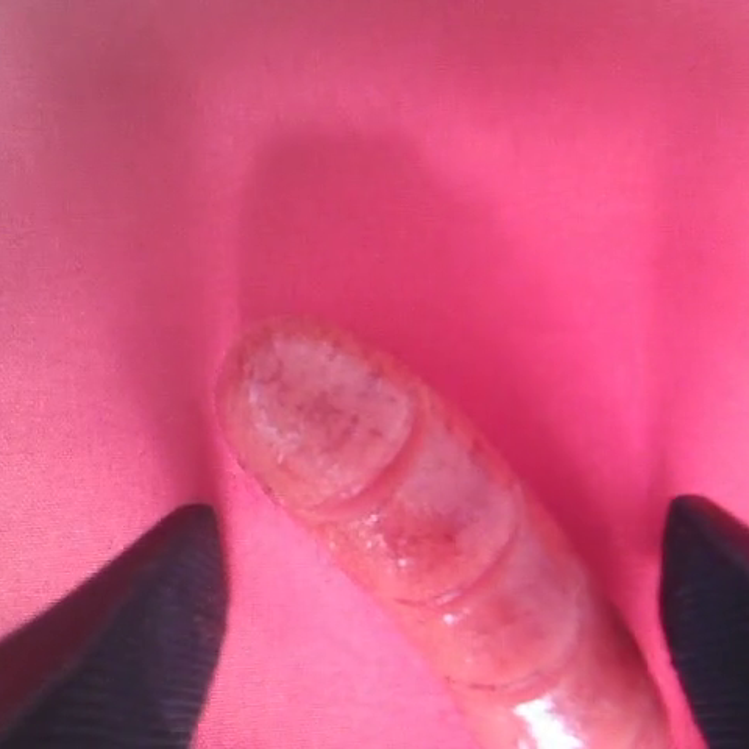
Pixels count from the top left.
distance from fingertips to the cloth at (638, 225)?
Distance is 0.064 meters.
